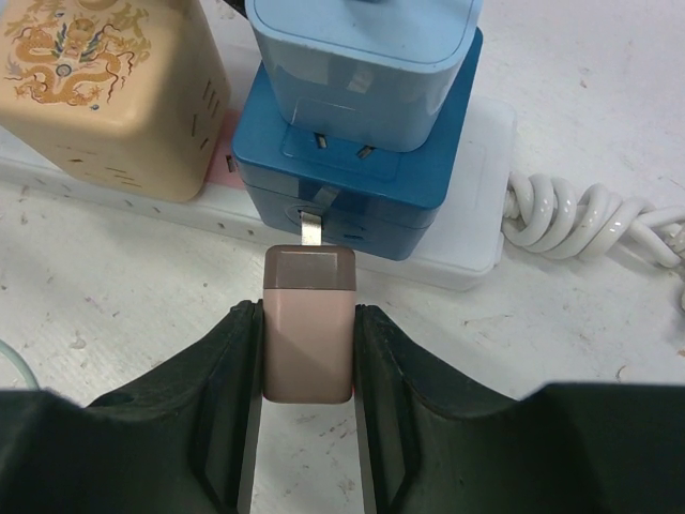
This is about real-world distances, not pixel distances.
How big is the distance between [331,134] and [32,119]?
0.084 m

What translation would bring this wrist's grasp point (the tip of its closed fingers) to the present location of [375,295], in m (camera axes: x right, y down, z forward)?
(0.025, -0.002, 0.053)

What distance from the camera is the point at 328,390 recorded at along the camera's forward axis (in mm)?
127

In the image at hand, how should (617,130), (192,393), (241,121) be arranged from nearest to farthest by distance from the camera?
(192,393)
(241,121)
(617,130)

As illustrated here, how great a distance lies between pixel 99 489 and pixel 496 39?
25.8 centimetres

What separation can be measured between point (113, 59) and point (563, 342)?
0.196 meters

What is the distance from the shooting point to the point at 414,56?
0.085 meters

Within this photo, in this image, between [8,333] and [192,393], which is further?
[8,333]

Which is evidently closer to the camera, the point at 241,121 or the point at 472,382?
the point at 472,382

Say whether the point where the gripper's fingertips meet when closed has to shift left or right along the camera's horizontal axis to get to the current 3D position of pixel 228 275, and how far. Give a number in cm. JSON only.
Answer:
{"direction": "left", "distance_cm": 3.9}

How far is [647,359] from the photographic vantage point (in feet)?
0.654

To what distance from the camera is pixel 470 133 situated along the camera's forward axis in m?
0.191

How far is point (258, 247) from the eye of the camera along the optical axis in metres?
0.206

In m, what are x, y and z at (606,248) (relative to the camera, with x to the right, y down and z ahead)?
(0.109, -0.003, 0.197)

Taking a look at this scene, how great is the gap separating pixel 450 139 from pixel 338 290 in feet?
0.161

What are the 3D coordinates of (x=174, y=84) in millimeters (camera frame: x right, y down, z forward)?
(-50, -52, 136)

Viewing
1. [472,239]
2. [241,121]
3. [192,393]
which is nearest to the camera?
[192,393]

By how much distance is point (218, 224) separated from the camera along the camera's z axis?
192mm

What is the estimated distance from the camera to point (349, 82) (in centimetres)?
9.3

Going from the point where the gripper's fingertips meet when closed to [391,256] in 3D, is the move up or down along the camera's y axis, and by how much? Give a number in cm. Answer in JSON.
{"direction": "up", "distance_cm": 1.8}

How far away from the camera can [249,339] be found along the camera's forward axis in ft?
0.403

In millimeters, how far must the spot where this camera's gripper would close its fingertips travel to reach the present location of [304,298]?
23

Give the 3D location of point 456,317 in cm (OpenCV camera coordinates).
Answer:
(4.8, 2.6, 20.1)

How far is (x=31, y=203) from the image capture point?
208mm

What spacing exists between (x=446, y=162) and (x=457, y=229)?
0.212 feet

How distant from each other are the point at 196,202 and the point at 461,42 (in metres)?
0.125
